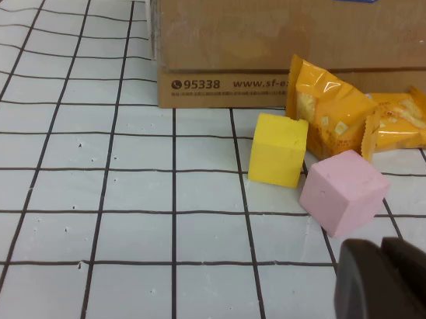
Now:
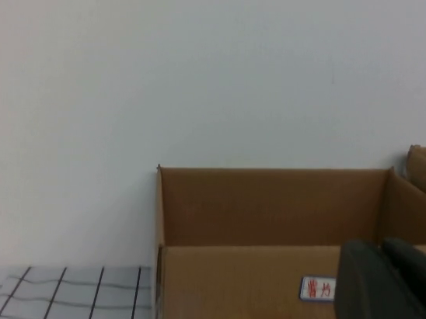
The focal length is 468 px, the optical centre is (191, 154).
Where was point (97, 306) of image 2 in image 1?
[85, 36]
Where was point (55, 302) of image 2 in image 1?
[36, 29]
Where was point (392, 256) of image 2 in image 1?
on the gripper
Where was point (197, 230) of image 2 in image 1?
out of view
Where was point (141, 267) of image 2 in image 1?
[134, 0]
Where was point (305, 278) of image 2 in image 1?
out of view
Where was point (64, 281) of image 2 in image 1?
[44, 10]
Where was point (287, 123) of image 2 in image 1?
out of view
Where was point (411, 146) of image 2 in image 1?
out of view
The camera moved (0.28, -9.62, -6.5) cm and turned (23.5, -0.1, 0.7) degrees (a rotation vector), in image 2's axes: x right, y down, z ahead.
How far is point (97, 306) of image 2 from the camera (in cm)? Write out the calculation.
Match in image 1: (85, 36)
Lens distortion: small
With the camera's turn undone = (85, 36) rotated by (-23.5, 0.1, -0.7) degrees = (87, 232)
Shift in y = 232 - 306 = -74 px
Pixels from centre = 232 - 154 = 78 px
Depth = (focal length * move down - pixels from centre * move ahead) / shift = (468 * (-9.62) - 78 * (-6.5)) / (-74) = (-4502.16 - (-507)) / (-74) = -3995.16 / (-74) = 54.0 cm
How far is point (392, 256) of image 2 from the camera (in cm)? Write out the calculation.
Match in image 1: it moves with the camera, so can't triangulate
Depth: about 10.0 cm
